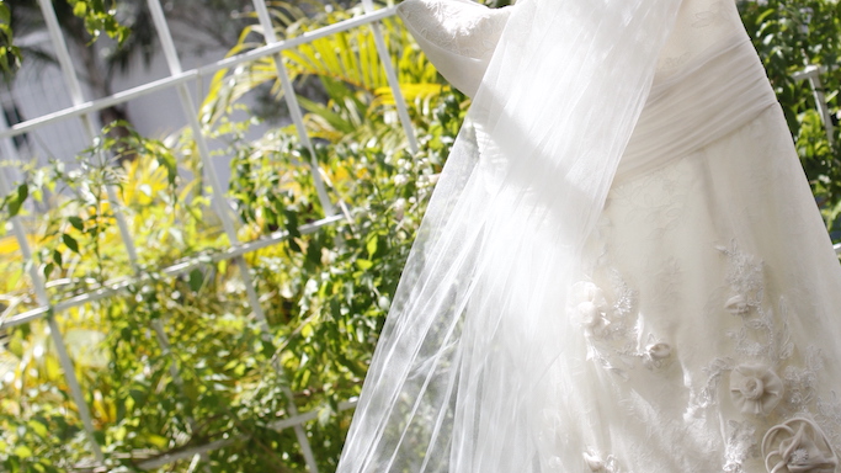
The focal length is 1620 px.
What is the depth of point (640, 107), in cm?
151.2
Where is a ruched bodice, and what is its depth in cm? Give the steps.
Position in the image: (680, 85)
Opposite edges: (406, 26), (772, 89)
Apparent size = √((772 - 406)² + (89 - 26)²) = 371 px
Actual size ≈ 35.9 cm
Depth = focal length × actual size / apparent size = 1620 × 35.9 / 371 = 156.8 cm
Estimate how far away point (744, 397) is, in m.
1.504
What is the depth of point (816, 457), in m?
1.477
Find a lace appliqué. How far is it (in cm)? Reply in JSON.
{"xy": [772, 407], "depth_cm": 149.8}
